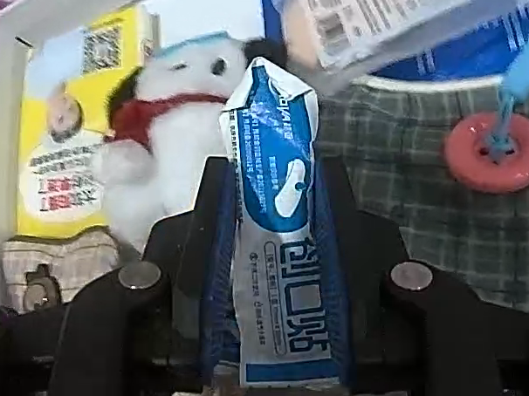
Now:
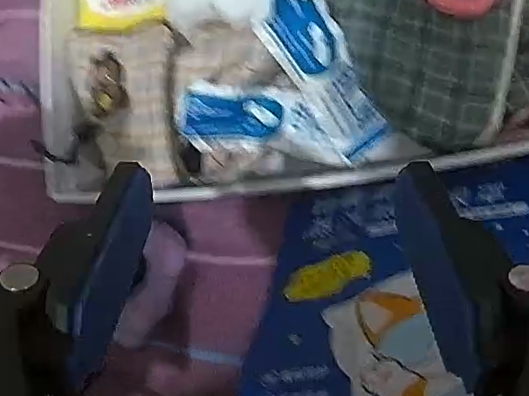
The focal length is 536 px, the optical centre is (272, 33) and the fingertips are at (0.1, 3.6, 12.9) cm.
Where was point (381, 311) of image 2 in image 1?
out of view
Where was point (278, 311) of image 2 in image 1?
out of view
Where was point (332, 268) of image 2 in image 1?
out of view
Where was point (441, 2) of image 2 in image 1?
[475, 176]
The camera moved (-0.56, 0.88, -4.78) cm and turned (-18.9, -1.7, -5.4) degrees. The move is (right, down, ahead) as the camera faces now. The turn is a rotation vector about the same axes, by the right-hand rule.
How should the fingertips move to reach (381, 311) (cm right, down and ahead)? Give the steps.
Same point in image 1: out of view, so can't triangulate
Estimated depth ~ 12.7 cm
Right of the camera ~ 2.9 cm
Down from the camera ~ 7.4 cm
Offset = (right, down, depth) - fingertips = (2.9, 7.4, 12.7) - (0.1, 3.6, 12.9) = (2.8, 3.8, -0.2) cm
Is that point where the fingertips would close? no
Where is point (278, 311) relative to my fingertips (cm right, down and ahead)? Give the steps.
Same point in image 1: out of view, so can't triangulate
Estimated depth ~ 14.4 cm
Right of the camera ~ 0.2 cm
Down from the camera ~ 8.3 cm
Offset = (right, down, depth) - fingertips = (0.2, 8.3, 14.4) - (0.1, 3.6, 12.9) = (0.1, 4.7, 1.5) cm
Is that point where the fingertips would close? no
